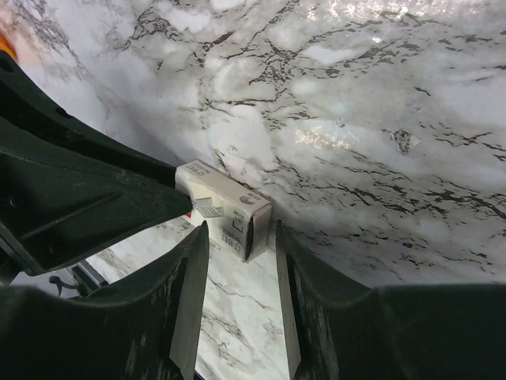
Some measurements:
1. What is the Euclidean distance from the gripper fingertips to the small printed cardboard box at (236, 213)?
The gap is 1.1cm.
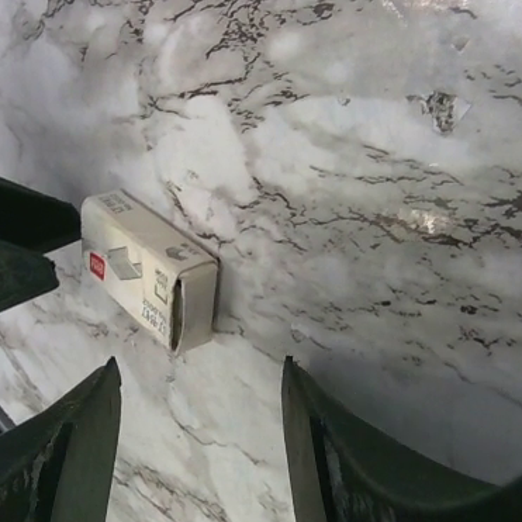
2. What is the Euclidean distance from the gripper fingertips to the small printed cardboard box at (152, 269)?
The gap is 3.8cm.
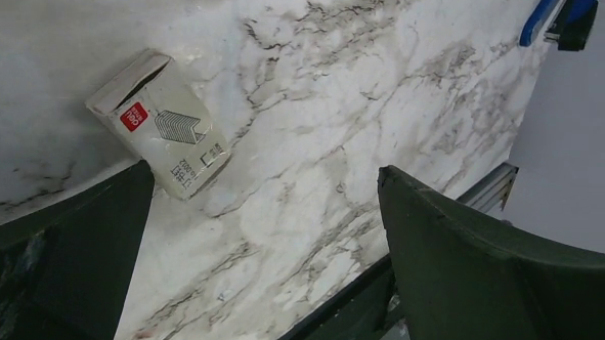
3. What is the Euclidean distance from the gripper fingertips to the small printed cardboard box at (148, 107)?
The gap is 4.7cm.
